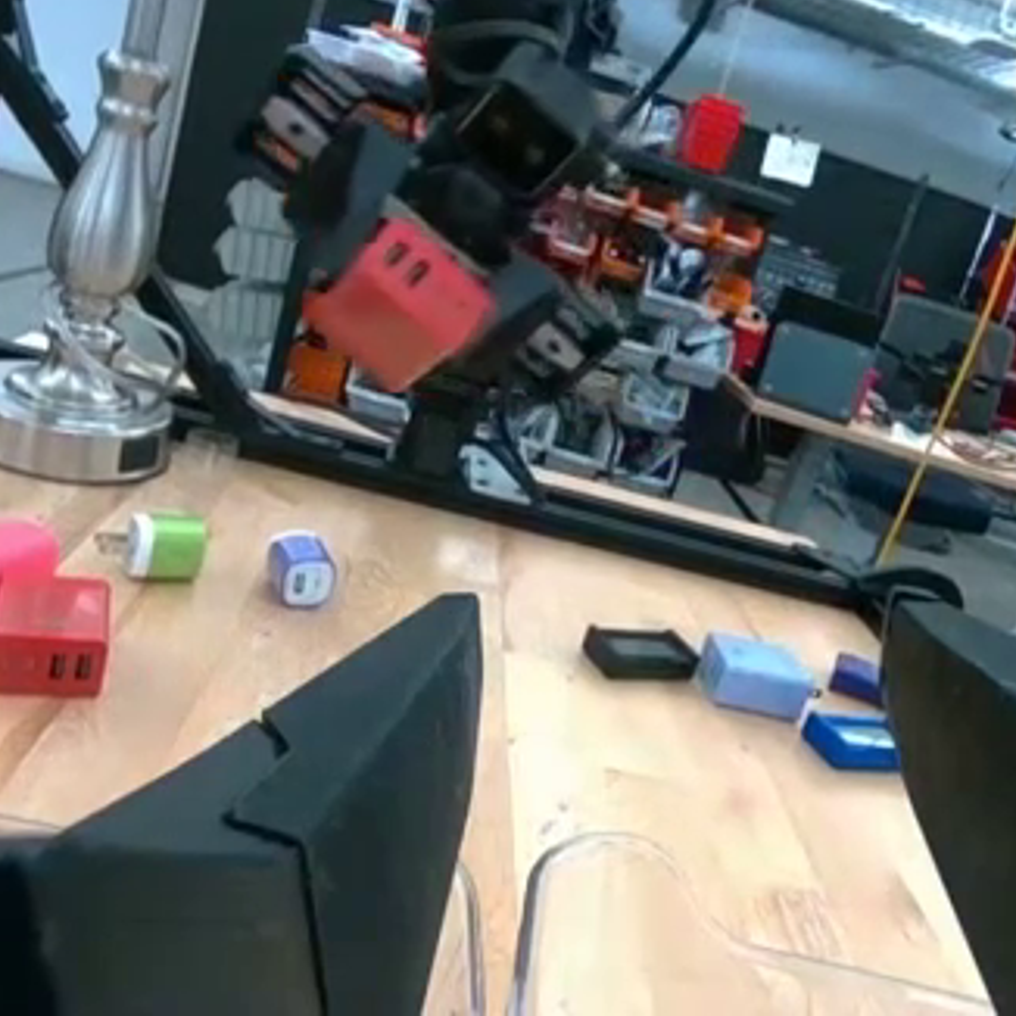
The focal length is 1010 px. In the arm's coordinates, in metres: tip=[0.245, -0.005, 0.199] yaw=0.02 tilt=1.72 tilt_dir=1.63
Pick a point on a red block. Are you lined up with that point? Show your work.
Red block: at (54, 609)
Spot straight below the gripper: below the image
Error right in the image ≈ -0.183 m
Error up in the image ≈ 0.276 m
Image right, in the arm's axes = (cos(yaw), sin(yaw)) = (cos(0.02), sin(0.02)) = (1.000, 0.020)
Image up, in the arm's axes = (-sin(yaw), cos(yaw)) = (-0.020, 1.000)
Move = error right × image right + error up × image up = -0.183 × (1.000, 0.020) + 0.276 × (-0.020, 1.000) = (-0.189, 0.272) m
New position = tip + move = (0.245, -0.005) + (-0.189, 0.272) = (0.056, 0.267) m
Distance to move = √((-0.189)² + 0.272²) = 0.331 m
Lined up (within 0.02 m)? 0.331 ≥ 0.02, so no
